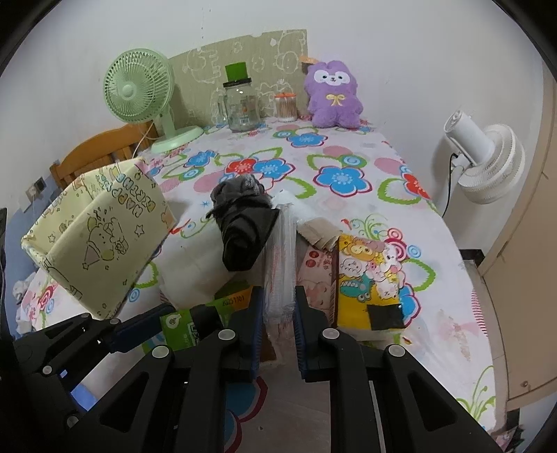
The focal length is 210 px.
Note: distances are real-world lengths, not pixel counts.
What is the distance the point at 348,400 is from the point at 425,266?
0.562 ft

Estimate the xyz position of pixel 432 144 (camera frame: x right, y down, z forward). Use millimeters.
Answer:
(535, -326, 541)

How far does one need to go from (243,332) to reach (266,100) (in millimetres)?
654

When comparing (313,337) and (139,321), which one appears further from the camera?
(139,321)

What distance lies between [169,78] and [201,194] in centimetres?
34.9

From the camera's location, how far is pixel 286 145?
0.389 m

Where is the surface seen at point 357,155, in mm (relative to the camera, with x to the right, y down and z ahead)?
(140, -144, 333)

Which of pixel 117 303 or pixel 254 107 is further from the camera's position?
pixel 254 107

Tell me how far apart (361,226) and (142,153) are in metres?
0.686

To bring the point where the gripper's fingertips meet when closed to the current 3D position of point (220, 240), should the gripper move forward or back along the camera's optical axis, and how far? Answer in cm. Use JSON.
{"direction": "forward", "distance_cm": 5.4}

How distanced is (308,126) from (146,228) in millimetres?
433

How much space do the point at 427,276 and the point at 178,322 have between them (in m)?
0.205

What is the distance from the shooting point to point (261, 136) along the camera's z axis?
1.480 ft

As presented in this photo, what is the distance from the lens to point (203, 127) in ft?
2.041

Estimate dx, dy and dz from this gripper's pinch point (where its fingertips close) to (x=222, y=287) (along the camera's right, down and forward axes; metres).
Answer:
(-0.046, 0.003, 0.040)

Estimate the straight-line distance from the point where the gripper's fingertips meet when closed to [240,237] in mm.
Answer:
45

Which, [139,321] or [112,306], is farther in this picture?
[112,306]

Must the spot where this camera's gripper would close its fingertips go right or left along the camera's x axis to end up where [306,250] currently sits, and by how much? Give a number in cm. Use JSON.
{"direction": "right", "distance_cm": 2.6}

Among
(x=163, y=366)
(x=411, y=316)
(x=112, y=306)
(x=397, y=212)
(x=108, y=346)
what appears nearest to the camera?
(x=163, y=366)

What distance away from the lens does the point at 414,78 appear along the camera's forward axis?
0.407 m

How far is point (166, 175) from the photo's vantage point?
377 millimetres

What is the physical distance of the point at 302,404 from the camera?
0.107m

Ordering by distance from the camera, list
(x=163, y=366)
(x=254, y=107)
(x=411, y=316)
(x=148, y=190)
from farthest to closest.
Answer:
1. (x=254, y=107)
2. (x=148, y=190)
3. (x=411, y=316)
4. (x=163, y=366)

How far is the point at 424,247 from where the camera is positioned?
0.591 feet

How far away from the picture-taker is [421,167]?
61.2 centimetres

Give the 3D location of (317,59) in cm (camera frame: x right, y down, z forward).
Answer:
(11.3, -49.8, 43.5)

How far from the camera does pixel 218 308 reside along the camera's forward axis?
13.1 cm
